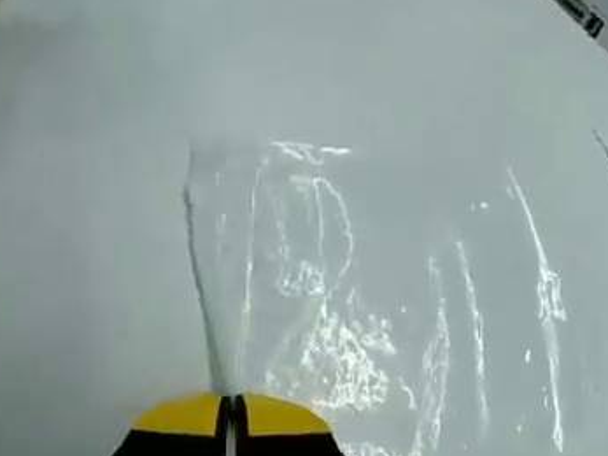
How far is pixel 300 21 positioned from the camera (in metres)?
0.252

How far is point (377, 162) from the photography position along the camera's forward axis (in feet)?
0.644

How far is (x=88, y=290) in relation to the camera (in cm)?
12.6

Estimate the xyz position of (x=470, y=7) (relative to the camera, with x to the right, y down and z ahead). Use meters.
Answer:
(0.232, -0.274, 0.384)

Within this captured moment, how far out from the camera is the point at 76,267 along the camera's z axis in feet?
0.422

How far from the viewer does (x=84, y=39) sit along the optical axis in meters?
0.193

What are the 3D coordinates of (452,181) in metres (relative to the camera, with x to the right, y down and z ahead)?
(0.089, -0.026, 0.206)

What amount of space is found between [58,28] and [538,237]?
14.17 inches

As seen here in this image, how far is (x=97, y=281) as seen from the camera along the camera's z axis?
0.129m

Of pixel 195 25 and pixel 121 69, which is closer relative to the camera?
pixel 121 69

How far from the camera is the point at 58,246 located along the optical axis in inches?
5.13

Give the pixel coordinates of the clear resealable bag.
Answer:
[367,274]

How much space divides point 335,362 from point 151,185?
0.110m

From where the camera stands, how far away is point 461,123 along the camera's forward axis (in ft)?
0.781

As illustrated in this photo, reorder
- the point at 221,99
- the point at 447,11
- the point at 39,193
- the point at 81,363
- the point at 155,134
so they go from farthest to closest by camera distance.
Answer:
the point at 447,11, the point at 221,99, the point at 155,134, the point at 39,193, the point at 81,363

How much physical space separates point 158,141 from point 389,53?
190 mm

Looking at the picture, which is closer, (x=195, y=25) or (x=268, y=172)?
(x=268, y=172)

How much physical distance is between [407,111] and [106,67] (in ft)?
0.626
